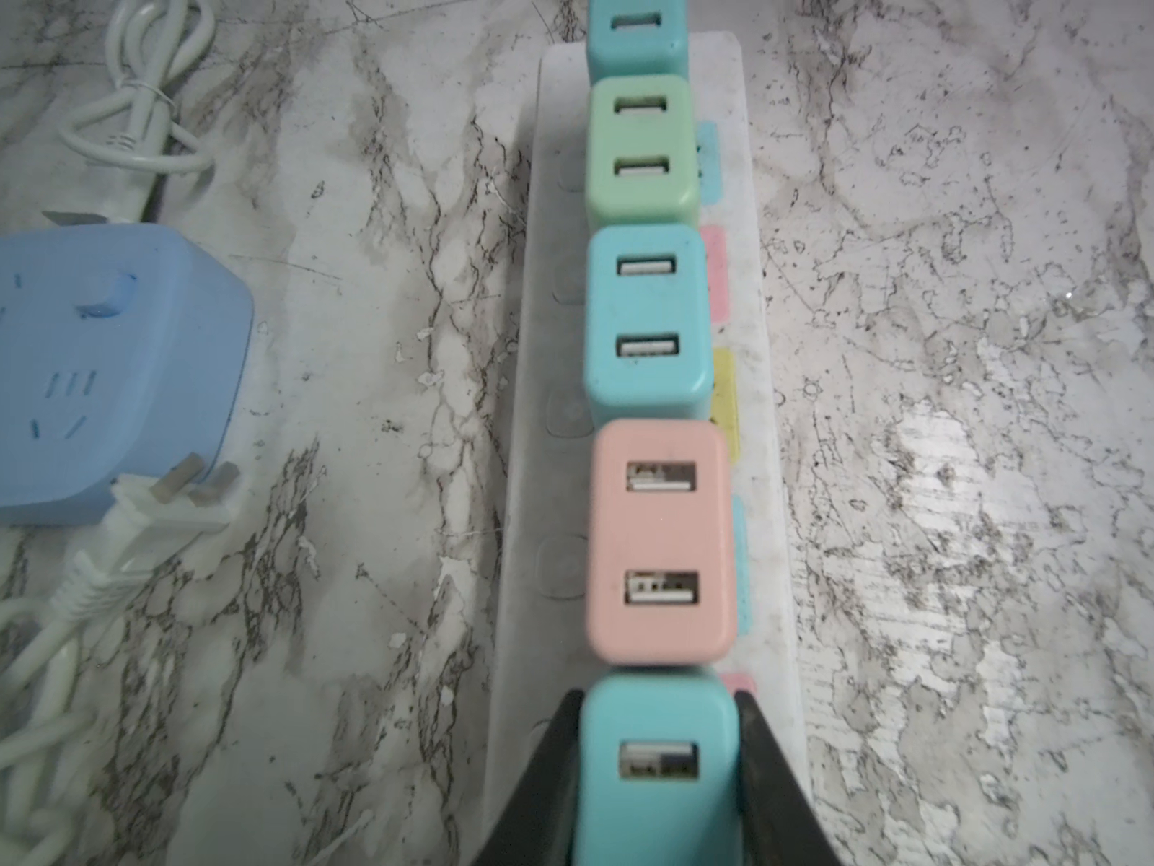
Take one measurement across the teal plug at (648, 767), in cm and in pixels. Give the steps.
Real size ≈ 2.3 cm
Edge pixels: (580, 767), (737, 767)
Size in pixels = 737 − 580 = 157 px
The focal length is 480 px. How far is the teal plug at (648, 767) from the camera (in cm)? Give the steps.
Distance = focal length × real size ÷ size in pixels = 480 × 2.3 ÷ 157 = 7.0 cm
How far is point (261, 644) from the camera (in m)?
0.14
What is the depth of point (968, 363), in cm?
16.0
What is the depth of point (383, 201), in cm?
18.2
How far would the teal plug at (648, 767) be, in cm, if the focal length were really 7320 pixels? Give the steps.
Distance = focal length × real size ÷ size in pixels = 7320 × 2.3 ÷ 157 = 107.2 cm
